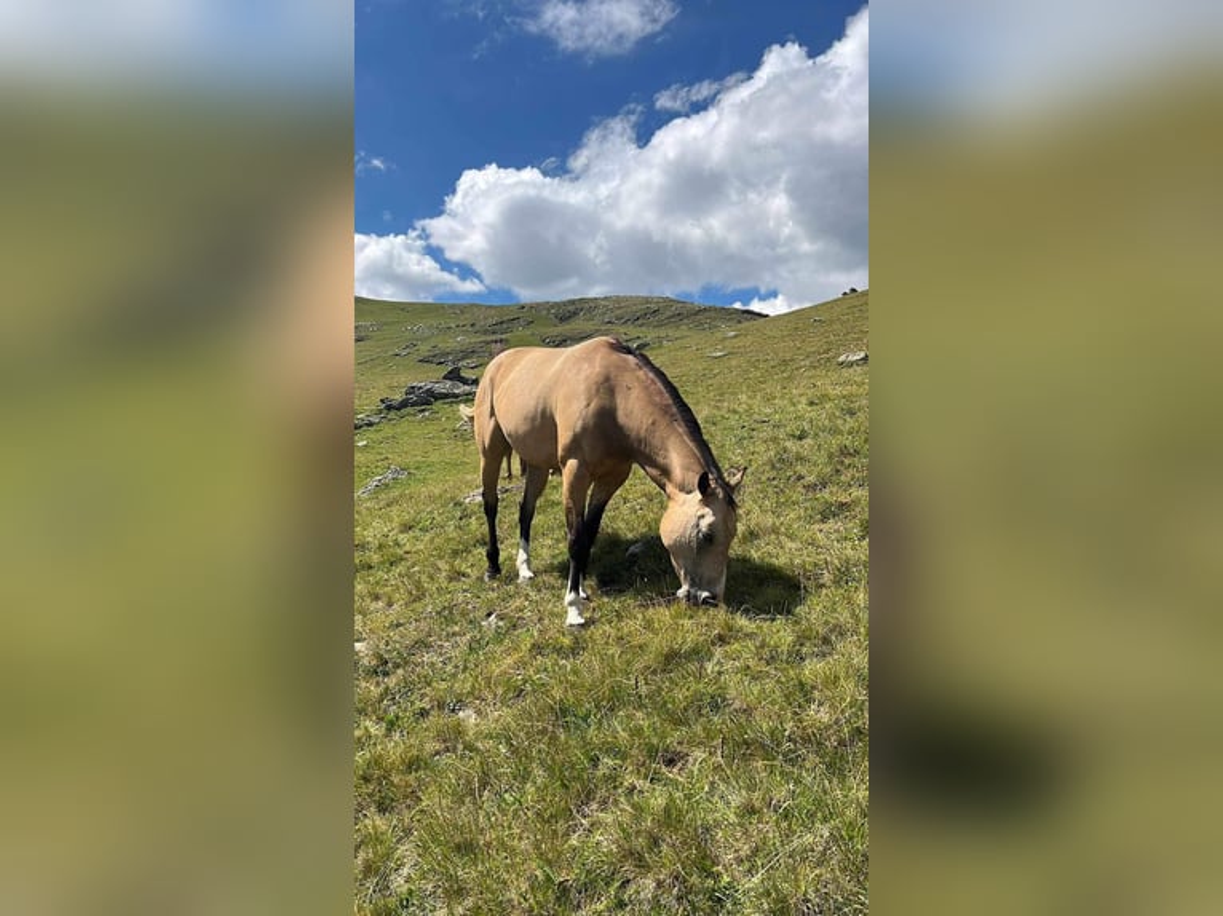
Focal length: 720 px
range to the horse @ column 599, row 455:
3.69m.
